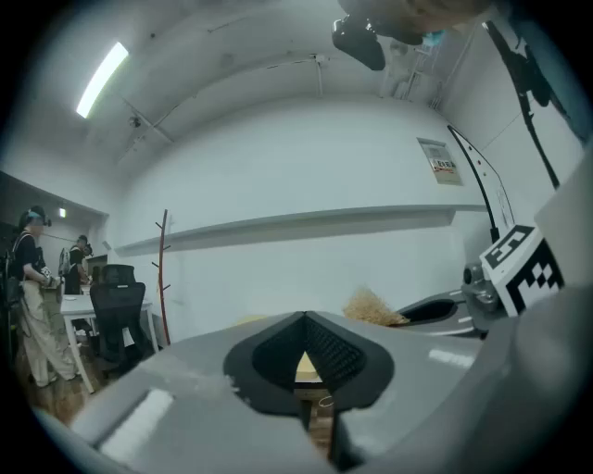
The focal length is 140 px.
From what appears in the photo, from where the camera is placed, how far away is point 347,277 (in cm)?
93.8

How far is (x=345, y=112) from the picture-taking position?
1057 mm

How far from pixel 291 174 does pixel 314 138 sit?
420 millimetres

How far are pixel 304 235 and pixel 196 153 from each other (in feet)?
5.171

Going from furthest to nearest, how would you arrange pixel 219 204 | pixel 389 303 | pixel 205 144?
pixel 205 144 → pixel 219 204 → pixel 389 303

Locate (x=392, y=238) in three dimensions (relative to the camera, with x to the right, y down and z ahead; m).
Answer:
(0.706, -0.004, 0.933)

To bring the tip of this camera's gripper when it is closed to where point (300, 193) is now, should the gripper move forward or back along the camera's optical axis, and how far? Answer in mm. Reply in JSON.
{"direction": "forward", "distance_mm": 857}

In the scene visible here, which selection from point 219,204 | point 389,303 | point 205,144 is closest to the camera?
point 389,303

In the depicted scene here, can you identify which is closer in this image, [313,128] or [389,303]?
[389,303]

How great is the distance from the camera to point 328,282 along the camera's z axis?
954 millimetres

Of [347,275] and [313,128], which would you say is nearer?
[347,275]

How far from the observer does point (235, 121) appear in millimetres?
1263

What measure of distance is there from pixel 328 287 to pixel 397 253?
1.872 ft

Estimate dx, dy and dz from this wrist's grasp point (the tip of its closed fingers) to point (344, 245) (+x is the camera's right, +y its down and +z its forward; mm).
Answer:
(327, -3, 877)

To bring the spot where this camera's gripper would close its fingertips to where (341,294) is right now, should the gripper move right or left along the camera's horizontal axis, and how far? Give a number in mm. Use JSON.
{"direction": "right", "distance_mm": 296}

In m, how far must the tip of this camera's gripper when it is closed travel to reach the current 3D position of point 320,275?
0.902

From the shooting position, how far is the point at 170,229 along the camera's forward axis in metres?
1.109

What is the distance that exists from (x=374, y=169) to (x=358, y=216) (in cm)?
37.9

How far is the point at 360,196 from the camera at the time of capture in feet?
2.927

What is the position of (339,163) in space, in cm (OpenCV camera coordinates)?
(31.4, -57.5, 96.2)

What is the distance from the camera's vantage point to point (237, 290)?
3.441 ft

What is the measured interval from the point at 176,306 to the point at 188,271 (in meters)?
0.444

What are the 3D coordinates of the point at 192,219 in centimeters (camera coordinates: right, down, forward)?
(-95.6, -17.3, 108.1)

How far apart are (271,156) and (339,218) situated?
2.527 feet

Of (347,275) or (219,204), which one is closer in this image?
(347,275)

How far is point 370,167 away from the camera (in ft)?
3.010

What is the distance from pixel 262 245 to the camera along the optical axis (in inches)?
42.77
